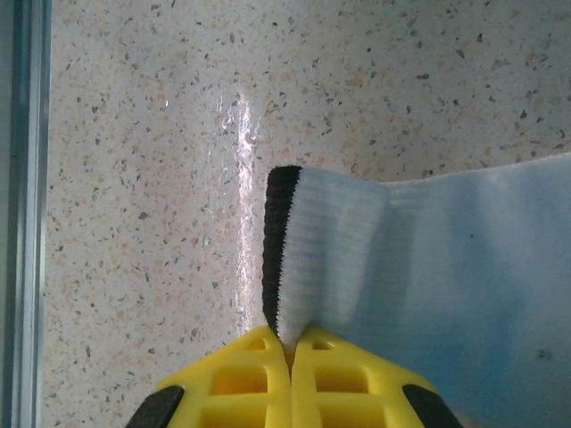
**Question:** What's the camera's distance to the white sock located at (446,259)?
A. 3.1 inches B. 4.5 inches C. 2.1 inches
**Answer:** B.

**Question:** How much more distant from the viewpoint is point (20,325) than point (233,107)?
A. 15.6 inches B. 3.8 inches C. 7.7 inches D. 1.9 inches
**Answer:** D.

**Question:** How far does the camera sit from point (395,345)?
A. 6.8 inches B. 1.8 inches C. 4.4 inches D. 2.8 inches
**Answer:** C.

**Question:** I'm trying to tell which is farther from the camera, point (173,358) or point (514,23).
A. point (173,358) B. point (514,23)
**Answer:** A.

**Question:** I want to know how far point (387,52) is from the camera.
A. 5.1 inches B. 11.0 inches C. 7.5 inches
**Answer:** A.

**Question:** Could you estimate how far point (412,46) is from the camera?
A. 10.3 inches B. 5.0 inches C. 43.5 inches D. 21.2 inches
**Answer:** B.

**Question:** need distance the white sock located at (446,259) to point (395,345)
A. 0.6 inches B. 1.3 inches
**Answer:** B.

